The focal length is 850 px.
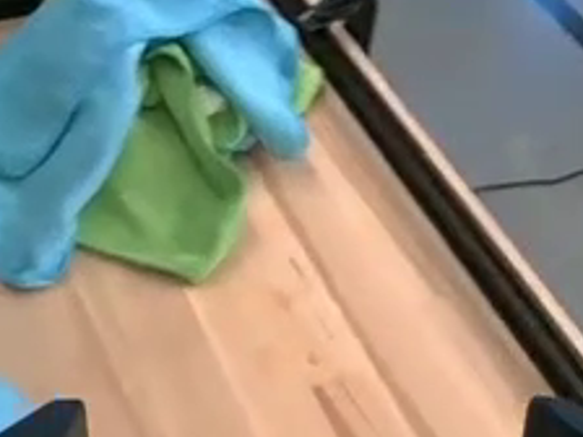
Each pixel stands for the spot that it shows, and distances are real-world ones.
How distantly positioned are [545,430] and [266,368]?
0.414 metres

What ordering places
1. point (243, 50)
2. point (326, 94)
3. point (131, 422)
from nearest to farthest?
point (131, 422)
point (243, 50)
point (326, 94)

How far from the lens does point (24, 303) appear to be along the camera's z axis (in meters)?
0.515

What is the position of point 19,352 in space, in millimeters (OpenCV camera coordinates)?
(-163, 80, 491)

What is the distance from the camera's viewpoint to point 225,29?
1.988 ft

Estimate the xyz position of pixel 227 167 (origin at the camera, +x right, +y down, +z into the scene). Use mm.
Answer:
(-43, -33, 565)

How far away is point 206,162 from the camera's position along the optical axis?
1.874 ft

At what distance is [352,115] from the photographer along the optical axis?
0.667 m

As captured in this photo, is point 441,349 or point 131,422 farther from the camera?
point 441,349

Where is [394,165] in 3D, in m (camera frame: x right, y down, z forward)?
(0.075, -0.038, 0.636)

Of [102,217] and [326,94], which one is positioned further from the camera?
[326,94]

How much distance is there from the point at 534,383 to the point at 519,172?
1.437 m

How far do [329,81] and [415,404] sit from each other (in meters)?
0.290

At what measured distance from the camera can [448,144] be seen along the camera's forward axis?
1937 millimetres

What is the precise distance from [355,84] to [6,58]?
265 millimetres

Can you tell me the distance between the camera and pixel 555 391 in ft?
1.718

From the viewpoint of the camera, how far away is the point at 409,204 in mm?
614

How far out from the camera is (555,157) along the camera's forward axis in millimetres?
1961

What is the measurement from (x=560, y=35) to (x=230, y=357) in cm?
198.9

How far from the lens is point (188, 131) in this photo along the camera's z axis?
57.6 cm

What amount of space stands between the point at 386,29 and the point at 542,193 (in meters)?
0.607

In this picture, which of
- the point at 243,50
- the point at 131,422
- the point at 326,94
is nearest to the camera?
the point at 131,422
